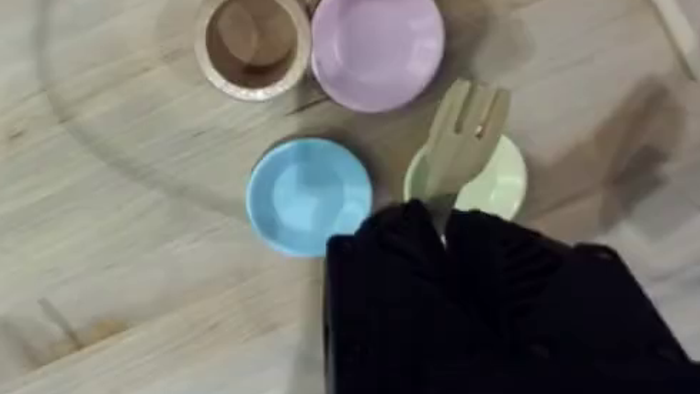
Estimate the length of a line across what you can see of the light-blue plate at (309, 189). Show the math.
Real size ≈ 7.8 cm
Edge pixels: (263, 239), (350, 152)
Size in pixels = √((350 - 263)² + (239 - 152)²) = 123 px
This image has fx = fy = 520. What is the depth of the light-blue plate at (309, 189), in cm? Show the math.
Distance from the camera = focal length · real size / size in pixels = 520 · 7.8 / 123 = 33.0 cm
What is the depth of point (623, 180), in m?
0.351
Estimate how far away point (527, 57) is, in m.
0.320
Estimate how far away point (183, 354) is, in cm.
36.5
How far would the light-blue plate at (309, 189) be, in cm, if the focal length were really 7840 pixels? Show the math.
Distance from the camera = focal length · real size / size in pixels = 7840 · 7.8 / 123 = 497.2 cm
